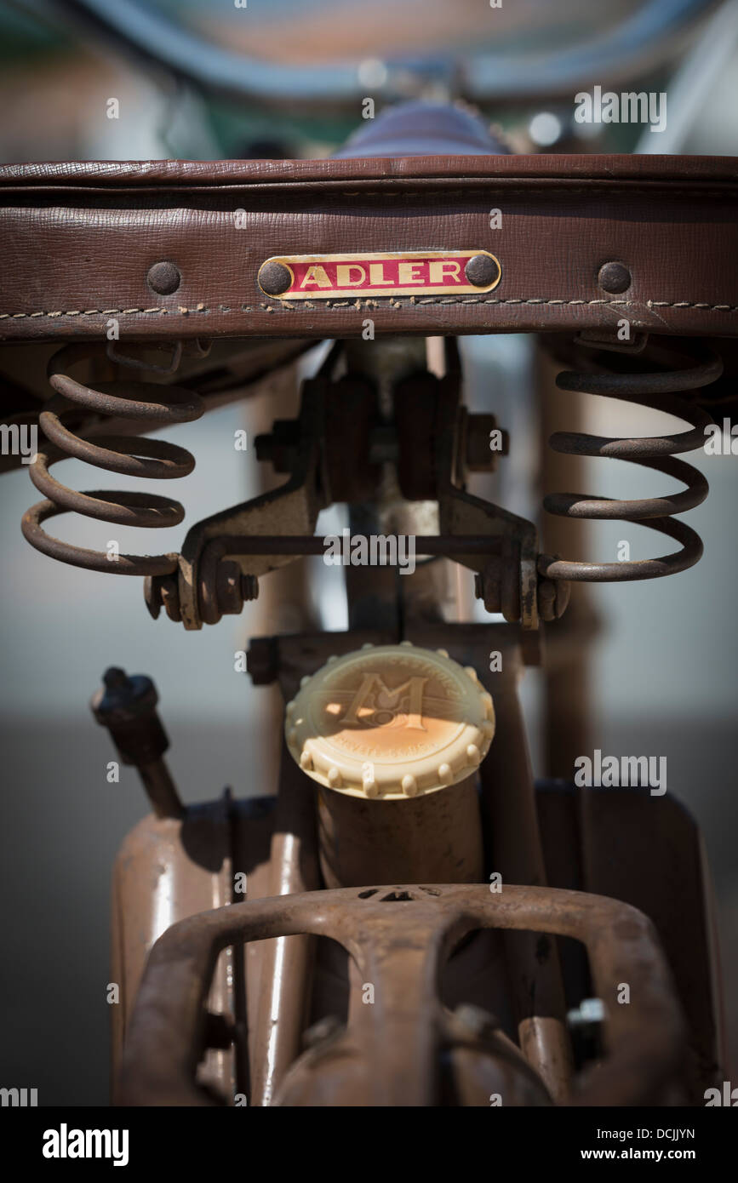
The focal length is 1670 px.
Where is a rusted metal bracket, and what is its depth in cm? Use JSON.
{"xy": [409, 992], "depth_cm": 45.6}
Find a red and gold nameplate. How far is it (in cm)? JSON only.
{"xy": [379, 275], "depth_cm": 51.8}
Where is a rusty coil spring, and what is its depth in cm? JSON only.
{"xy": [644, 457], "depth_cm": 56.0}
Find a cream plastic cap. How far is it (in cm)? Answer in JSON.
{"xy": [389, 722], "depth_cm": 57.0}
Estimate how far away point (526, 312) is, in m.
0.521
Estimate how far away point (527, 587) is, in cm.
57.6
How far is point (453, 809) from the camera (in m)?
0.576
